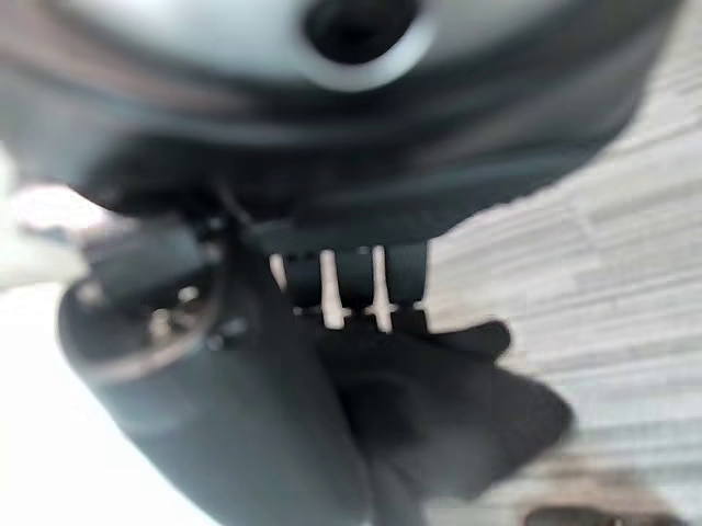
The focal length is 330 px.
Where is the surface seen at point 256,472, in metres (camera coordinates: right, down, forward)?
(-0.020, 0.042, 0.069)

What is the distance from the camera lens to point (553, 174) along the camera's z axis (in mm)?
63

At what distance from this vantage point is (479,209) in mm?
69

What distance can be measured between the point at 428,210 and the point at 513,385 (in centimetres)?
8.9

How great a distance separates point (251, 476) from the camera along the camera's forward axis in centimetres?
6.9

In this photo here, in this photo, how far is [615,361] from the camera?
1.654ft

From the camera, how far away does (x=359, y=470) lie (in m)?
0.088

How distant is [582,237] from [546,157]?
628mm

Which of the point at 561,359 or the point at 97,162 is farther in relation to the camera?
the point at 561,359

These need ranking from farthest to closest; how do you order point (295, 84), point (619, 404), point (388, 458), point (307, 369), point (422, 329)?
point (619, 404), point (422, 329), point (388, 458), point (307, 369), point (295, 84)

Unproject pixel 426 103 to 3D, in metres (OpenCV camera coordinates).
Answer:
(0.012, -0.026, 0.051)

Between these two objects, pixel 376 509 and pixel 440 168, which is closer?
pixel 440 168

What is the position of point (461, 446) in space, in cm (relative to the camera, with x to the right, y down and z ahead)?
(3.4, 5.3, 10.3)

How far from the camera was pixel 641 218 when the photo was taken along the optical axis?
0.533 m

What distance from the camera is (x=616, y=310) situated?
1.713 ft

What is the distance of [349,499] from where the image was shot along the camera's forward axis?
8.2cm

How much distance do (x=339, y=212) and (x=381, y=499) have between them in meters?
0.090

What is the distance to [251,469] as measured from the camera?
0.069 meters

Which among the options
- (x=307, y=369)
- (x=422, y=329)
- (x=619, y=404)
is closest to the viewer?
(x=307, y=369)

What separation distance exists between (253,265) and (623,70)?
0.071m

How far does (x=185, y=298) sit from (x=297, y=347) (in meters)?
0.026

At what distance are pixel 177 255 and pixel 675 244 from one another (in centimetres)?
69.3
